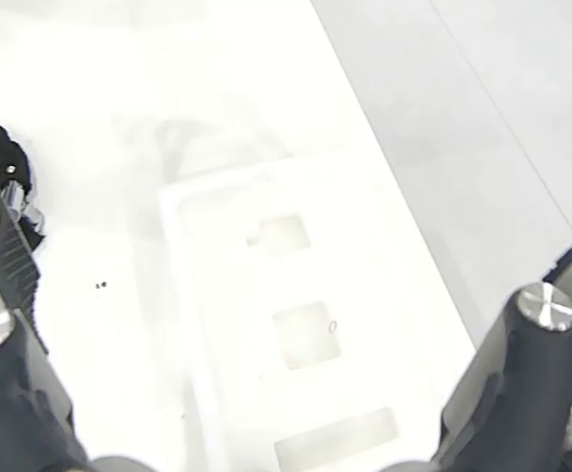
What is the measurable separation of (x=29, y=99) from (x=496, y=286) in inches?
39.97

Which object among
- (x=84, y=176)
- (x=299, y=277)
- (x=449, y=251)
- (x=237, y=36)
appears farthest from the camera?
(x=449, y=251)

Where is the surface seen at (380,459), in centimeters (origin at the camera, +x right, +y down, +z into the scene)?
(7.0, 16.9, 41.9)

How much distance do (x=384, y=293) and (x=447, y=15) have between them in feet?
4.225

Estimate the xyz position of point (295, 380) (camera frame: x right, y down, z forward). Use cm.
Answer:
(0.5, 11.4, 43.4)

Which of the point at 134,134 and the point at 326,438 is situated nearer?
the point at 326,438

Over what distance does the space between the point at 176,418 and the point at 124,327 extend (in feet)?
0.290

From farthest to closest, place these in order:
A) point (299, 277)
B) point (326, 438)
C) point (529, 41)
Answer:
point (529, 41) > point (299, 277) > point (326, 438)

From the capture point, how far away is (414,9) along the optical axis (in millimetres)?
1467

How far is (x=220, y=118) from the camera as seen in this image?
54.7cm

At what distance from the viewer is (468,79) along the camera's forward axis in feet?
4.557

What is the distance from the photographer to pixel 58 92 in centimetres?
53.8

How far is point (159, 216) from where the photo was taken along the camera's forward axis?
50.3cm

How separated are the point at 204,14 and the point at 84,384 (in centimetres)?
42.4

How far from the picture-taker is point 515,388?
0.076m

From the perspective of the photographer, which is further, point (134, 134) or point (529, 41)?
point (529, 41)

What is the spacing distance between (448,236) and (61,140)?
0.924 meters

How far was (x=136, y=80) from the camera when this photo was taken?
554 millimetres

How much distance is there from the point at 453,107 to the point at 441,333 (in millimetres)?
1028

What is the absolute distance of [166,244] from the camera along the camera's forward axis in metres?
0.494

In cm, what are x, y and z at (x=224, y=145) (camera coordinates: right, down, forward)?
(-6.9, -9.5, 53.6)

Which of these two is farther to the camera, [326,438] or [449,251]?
[449,251]

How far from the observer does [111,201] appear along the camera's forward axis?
502 millimetres
